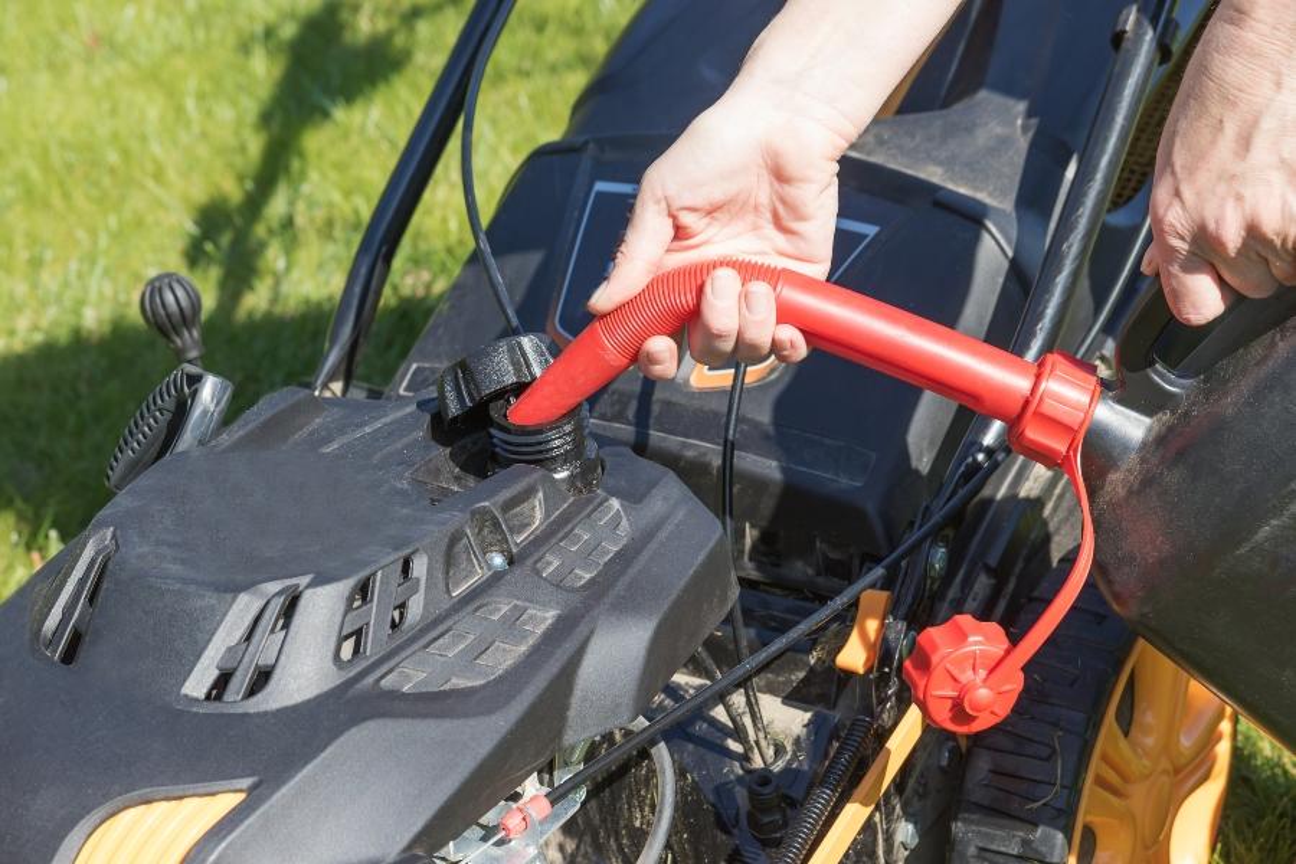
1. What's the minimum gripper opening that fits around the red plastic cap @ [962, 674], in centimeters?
4.7 cm
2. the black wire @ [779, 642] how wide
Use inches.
0.2 in
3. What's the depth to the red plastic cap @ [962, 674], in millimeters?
1014 mm
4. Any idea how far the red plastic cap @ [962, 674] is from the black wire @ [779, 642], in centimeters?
8.5 cm
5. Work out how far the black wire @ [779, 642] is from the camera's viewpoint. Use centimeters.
105.7 cm
